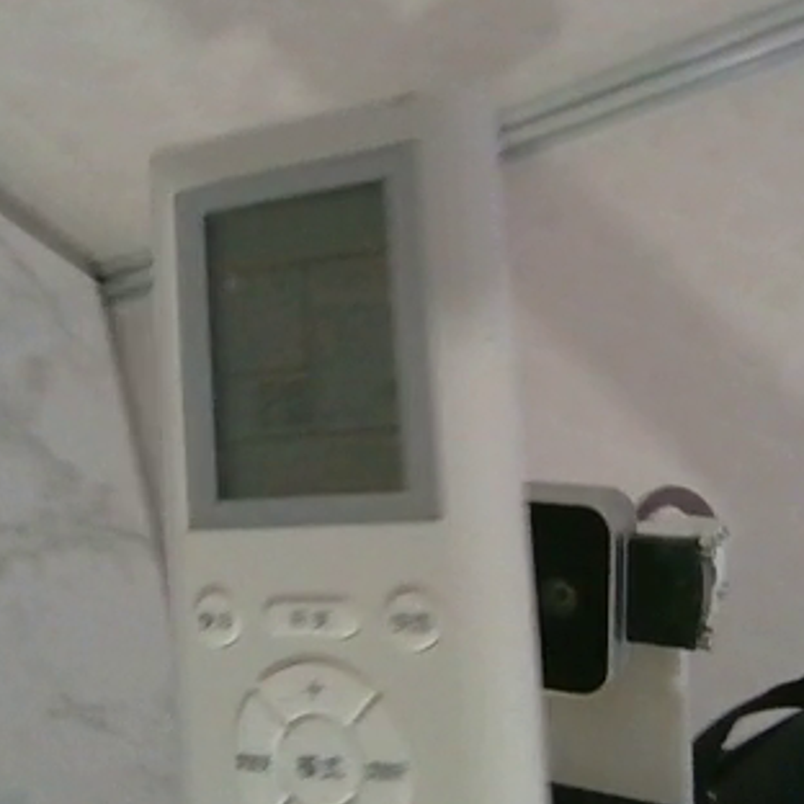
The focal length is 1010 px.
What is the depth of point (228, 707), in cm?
13.8
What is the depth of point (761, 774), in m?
0.257
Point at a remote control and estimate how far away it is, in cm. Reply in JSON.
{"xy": [331, 591], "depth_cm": 13.4}
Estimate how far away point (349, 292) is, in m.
0.136
